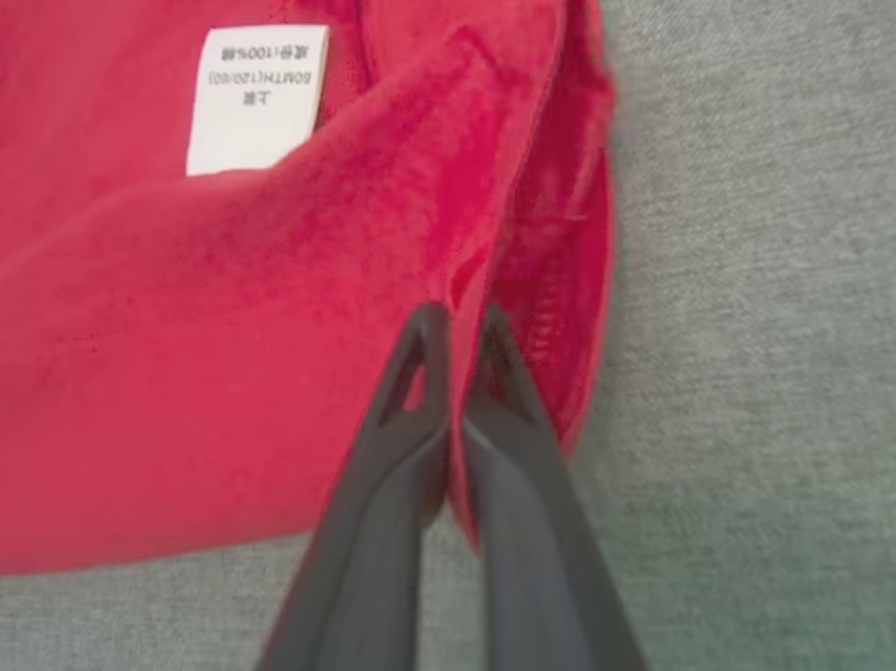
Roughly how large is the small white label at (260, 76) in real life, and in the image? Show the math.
Physical span ≈ 2.8 cm
Endpoints: (248, 168), (267, 26)
Span in pixels = √((267 − 248)² + (168 − 26)²) = 143 px
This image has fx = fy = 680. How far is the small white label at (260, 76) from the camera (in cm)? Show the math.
Depth = focal length × physical span / span in pixels = 680 × 2.8 / 143 = 13.3 cm
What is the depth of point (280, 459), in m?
0.12
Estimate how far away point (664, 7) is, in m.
0.12
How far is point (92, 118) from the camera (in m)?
0.16
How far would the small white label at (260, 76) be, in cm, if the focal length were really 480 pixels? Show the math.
Depth = focal length × physical span / span in pixels = 480 × 2.8 / 143 = 9.4 cm
